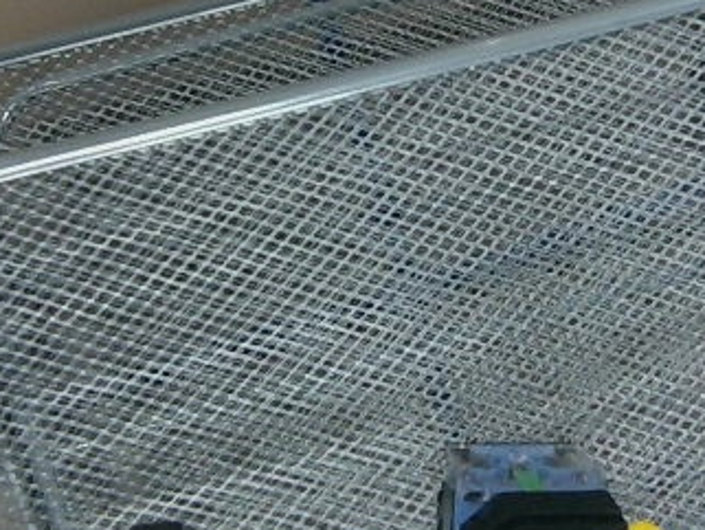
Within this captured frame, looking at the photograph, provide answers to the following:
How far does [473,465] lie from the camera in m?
0.30

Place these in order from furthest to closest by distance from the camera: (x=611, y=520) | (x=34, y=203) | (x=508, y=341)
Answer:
(x=508, y=341)
(x=611, y=520)
(x=34, y=203)

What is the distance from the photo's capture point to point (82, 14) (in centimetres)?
37.1

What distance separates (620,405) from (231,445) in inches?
4.86

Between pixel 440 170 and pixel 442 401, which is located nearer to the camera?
pixel 440 170

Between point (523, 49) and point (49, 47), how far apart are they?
154 millimetres

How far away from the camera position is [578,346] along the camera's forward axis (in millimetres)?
324

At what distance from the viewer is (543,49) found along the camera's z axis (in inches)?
8.38

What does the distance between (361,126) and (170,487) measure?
0.472 ft

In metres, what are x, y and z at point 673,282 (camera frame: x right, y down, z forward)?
(0.103, 0.006, 0.323)

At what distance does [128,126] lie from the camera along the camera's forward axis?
0.22 meters

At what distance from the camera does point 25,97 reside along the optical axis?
0.32m

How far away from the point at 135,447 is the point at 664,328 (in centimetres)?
17.0

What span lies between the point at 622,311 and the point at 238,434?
12.7 cm

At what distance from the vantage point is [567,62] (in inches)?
9.37

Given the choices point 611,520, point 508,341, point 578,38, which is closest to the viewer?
point 578,38

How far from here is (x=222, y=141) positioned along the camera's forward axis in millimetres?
231

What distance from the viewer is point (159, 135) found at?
217mm

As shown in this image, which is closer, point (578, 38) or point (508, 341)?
point (578, 38)

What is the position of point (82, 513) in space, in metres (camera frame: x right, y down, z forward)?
(-0.082, 0.075, 0.326)

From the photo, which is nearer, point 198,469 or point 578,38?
point 578,38

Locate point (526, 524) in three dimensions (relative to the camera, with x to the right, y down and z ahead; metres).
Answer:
(0.045, 0.066, 0.265)

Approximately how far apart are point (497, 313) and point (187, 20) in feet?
0.45
